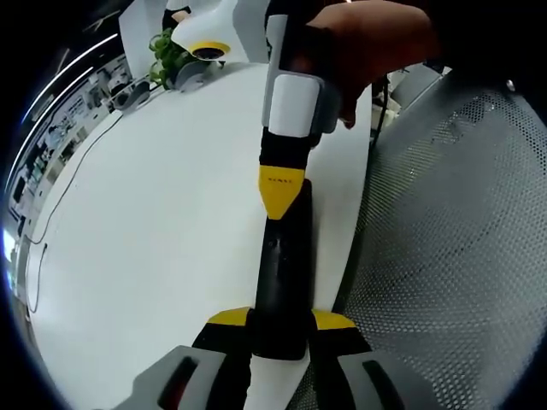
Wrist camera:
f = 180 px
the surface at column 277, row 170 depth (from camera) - 9.7 centimeters
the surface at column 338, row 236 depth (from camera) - 15.1 centimeters
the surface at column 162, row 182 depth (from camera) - 18.7 centimeters
